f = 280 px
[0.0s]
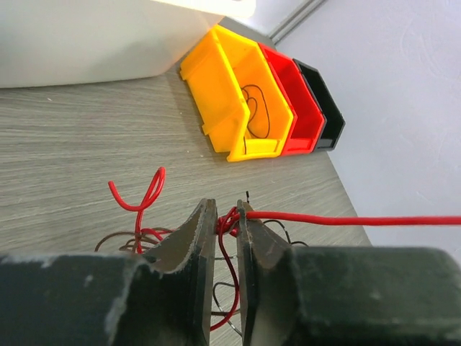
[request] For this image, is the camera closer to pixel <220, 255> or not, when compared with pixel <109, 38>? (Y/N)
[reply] N
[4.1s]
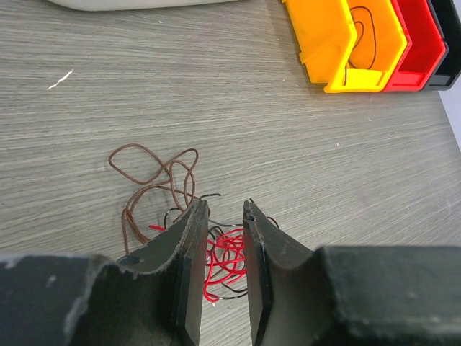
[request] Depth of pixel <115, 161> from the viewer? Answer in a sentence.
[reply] I'd estimate 0.218 meters.
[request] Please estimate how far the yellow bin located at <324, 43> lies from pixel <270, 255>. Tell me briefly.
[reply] 0.322 meters or so.
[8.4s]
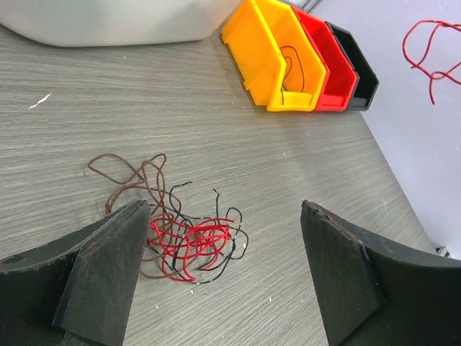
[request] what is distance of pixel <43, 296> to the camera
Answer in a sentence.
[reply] That's 0.064 meters.
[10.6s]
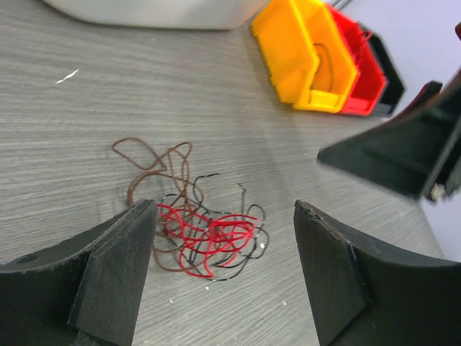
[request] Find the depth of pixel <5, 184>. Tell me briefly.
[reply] Depth: 0.181 meters.
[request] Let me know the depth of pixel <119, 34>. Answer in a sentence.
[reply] I'd say 0.280 meters.
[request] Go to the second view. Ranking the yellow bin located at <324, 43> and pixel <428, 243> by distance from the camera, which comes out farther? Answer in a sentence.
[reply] It's pixel <428, 243>.
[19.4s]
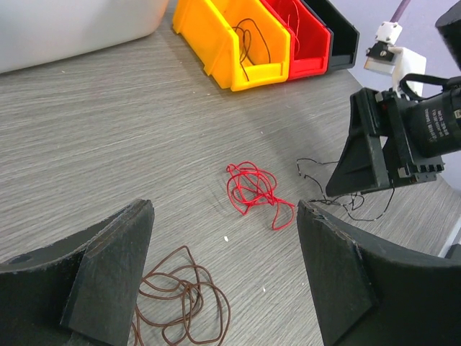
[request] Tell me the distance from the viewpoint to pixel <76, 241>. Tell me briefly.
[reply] Depth: 0.090 meters.
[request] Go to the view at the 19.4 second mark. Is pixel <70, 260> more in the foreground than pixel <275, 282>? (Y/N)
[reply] Y
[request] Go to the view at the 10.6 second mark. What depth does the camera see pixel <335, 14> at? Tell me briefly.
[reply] Depth: 0.491 meters.
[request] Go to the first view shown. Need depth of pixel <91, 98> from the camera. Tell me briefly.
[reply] About 0.283 meters.
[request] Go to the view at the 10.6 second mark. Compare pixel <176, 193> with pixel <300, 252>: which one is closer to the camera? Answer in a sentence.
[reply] Pixel <300, 252> is in front.
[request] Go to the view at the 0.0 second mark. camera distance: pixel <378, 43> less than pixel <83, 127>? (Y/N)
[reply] N
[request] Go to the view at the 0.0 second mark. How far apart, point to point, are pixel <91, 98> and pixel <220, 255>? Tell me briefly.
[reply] ~0.212 meters
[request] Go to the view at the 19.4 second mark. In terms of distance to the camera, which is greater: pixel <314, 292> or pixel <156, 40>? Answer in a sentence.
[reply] Pixel <156, 40> is deeper.
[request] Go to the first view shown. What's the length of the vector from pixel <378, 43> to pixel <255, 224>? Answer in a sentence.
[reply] That's roughly 0.692 meters.
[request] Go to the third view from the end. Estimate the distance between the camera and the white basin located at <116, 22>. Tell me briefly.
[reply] Approximately 0.265 meters.
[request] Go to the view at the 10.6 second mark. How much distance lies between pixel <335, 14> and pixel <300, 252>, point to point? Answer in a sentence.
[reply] My estimate is 0.498 meters.
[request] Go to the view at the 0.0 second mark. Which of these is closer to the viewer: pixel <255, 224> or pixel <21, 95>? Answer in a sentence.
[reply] Pixel <255, 224> is the nearer one.
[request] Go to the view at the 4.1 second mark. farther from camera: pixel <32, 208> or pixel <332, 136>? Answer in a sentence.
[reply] Pixel <332, 136> is the farther one.
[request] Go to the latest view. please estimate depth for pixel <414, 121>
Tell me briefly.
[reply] Close to 0.265 meters.
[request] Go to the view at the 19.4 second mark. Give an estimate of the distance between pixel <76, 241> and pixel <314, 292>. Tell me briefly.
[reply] Looks like 0.096 meters.
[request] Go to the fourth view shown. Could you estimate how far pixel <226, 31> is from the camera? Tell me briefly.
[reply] Somewhere near 0.396 meters.
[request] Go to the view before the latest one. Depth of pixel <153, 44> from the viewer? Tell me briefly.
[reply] 0.303 meters from the camera.
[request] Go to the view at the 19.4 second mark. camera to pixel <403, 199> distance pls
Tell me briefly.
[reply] 0.465 meters from the camera.
